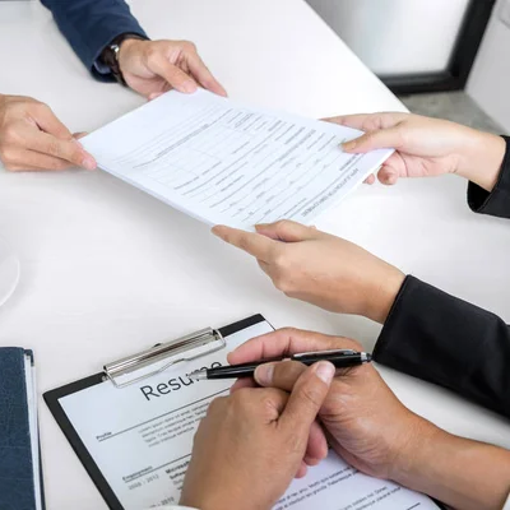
The metal clip on clipboard seen at column 163, row 357 lies at roughly 102.1 cm from the camera.
The z-distance from the camera to the black pen seen at column 301, row 357 is 95.7 cm.
The image puts the document held by hands seen at column 231, row 158 at a depth of 117.9 cm.
The surface at column 193, row 254 lies at roughly 114.4 cm from the camera.
The surface at column 244, row 315 has a depth from the camera of 107.6 cm.
The surface at column 50, row 204 has a depth from the camera of 119.5 cm.
The distance from the document held by hands seen at column 231, row 158 to the metal clip on clipboard seen at column 163, row 357 is 25.3 cm.
